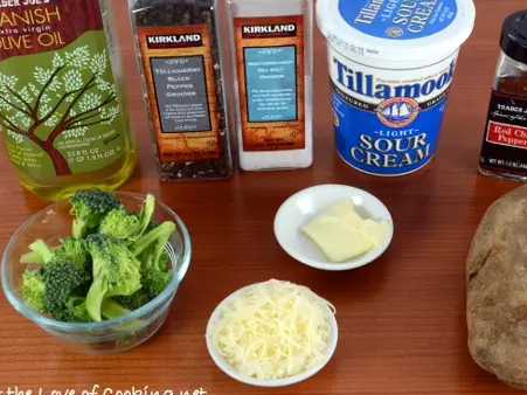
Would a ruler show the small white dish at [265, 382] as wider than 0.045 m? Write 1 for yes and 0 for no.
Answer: 1
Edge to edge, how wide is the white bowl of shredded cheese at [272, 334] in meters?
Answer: 0.072
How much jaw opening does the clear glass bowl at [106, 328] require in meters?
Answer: 0.098
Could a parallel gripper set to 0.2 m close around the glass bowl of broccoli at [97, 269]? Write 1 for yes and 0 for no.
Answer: 1
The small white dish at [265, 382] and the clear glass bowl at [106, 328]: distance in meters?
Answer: 0.092
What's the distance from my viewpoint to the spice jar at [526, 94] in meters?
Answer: 0.778
